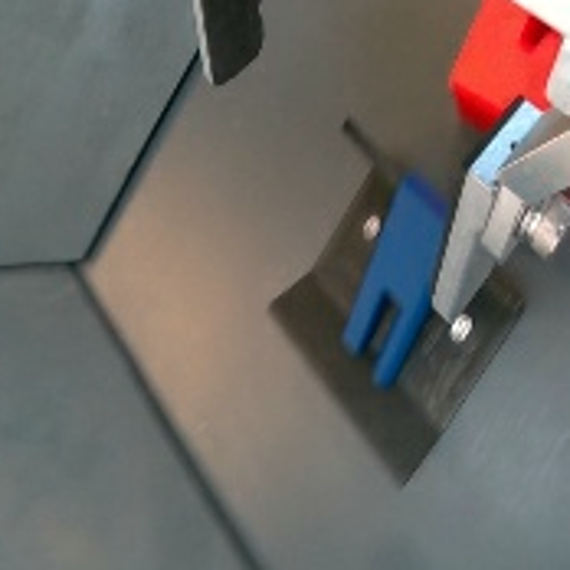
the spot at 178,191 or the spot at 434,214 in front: The spot at 434,214
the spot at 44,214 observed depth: 43.9 cm
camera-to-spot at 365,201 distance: 34.6 cm
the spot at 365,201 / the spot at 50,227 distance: 27.3 cm
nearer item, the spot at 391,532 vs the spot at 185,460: The spot at 391,532
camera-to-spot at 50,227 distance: 44.4 cm
